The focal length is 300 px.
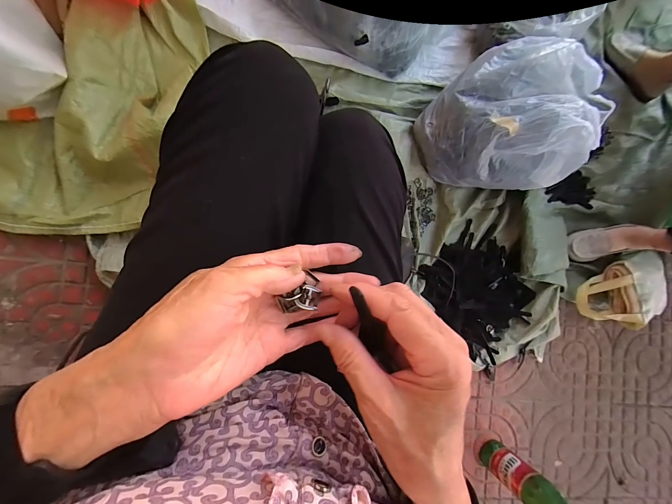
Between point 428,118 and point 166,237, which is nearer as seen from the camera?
point 166,237

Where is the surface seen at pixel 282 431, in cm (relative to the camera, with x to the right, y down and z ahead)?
(-3.9, 13.2, 21.8)

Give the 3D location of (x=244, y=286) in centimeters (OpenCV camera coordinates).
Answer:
(-5.4, 2.0, 17.4)

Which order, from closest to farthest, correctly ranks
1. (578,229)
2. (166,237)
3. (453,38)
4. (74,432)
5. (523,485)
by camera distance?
(74,432)
(166,237)
(523,485)
(453,38)
(578,229)

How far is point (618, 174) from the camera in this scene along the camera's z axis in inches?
30.67

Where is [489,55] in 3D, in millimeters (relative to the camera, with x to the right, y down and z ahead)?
(309, -394, 596)

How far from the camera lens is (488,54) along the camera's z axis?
60.0 cm

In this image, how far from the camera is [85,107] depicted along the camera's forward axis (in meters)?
0.513

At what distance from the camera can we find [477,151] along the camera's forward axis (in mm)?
578

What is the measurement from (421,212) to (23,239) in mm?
808

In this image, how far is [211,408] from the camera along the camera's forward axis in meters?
0.231

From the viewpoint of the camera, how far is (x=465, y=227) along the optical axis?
71.8cm

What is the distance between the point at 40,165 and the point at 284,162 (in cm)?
59.1

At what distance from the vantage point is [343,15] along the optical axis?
21.87 inches

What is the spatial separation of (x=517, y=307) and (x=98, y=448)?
31.55 inches

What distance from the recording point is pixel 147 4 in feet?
1.750

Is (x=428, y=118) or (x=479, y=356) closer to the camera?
(x=428, y=118)

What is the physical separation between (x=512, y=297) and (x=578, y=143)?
0.356m

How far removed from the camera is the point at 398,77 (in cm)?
67.1

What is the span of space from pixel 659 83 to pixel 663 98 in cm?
8.0

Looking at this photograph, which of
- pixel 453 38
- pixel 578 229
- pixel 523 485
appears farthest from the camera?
pixel 578 229

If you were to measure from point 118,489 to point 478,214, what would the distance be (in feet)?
2.478

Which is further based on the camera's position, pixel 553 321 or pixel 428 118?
pixel 553 321
